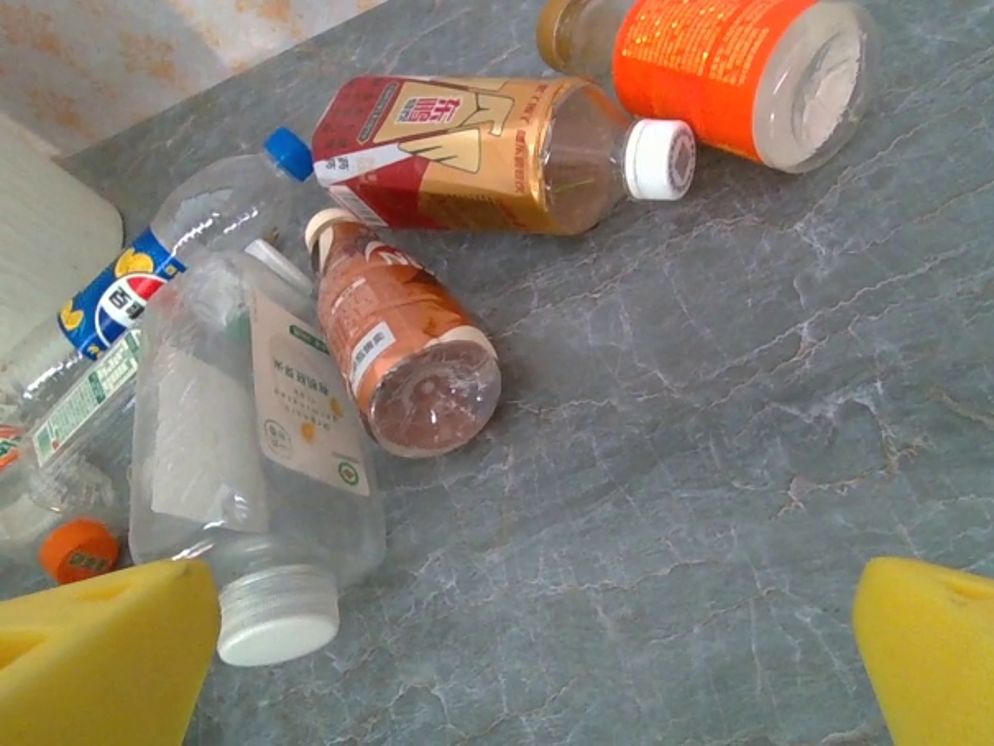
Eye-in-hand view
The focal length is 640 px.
Query: How far are the tips of the gripper jaws from the blue cap at pixel (289, 153)? Tell me briefly.
Result: The blue cap at pixel (289, 153) sits 34.6 centimetres from the gripper's fingertips.
Query: How far are the tips of the gripper jaws from the orange-labelled bottle at pixel (764, 71)? Tell me briefly.
Result: The orange-labelled bottle at pixel (764, 71) sits 19.1 centimetres from the gripper's fingertips.
Query: How far are the tips of the gripper jaws from the blue-labelled bottle at pixel (232, 202)? Tell me briefly.
Result: The blue-labelled bottle at pixel (232, 202) sits 34.4 centimetres from the gripper's fingertips.
